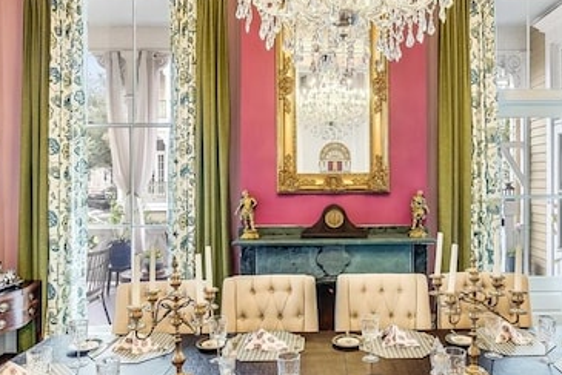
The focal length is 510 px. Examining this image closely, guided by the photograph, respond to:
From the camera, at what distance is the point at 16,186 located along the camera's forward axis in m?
4.32

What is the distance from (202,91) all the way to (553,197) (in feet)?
9.96

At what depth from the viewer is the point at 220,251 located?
3950mm

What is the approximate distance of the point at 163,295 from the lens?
267 centimetres

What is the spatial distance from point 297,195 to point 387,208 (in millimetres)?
685

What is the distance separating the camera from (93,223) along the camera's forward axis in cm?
456

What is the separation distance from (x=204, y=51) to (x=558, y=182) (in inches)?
123

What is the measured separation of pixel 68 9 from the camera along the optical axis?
13.3 feet

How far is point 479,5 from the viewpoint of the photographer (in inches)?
149

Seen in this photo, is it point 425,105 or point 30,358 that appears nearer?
point 30,358

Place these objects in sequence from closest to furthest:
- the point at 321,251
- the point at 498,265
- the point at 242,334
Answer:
the point at 498,265 → the point at 242,334 → the point at 321,251

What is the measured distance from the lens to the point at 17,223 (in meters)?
4.28

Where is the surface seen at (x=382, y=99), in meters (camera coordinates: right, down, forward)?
(0.77, -0.67, 3.78)

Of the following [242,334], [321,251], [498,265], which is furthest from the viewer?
[321,251]

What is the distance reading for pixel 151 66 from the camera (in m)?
4.37

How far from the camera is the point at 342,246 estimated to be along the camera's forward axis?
143 inches

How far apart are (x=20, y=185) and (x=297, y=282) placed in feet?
8.58

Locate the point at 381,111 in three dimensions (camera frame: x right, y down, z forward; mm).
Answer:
(757, -573, 3779)

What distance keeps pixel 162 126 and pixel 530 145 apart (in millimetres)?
3103

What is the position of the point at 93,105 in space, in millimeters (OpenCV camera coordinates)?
(-1593, -711, 4524)

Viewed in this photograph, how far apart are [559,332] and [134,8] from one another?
3883 millimetres

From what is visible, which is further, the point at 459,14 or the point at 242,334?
the point at 459,14

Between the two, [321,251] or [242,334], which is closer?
[242,334]
